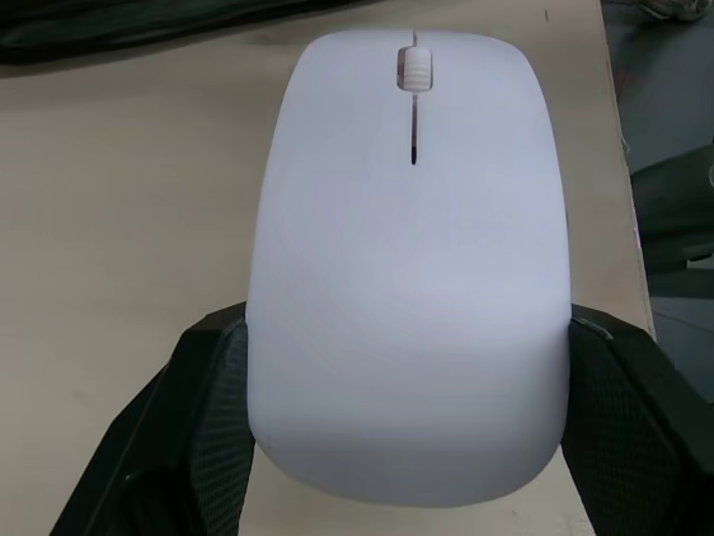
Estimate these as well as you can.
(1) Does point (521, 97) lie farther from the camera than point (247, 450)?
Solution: yes
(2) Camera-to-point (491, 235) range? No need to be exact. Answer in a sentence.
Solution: Looking through the camera, point (491, 235) is about 8 cm away.
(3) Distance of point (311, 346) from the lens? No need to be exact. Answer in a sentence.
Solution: Point (311, 346) has a depth from the camera of 8 cm.
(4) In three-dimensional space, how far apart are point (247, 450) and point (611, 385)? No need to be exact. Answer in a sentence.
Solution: In the real scene, point (247, 450) and point (611, 385) are separated by 6 cm, point to point.
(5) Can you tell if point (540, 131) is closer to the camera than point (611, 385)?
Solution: no
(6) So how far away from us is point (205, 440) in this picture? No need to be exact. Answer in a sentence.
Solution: The z-distance from the camera to point (205, 440) is 6 cm.
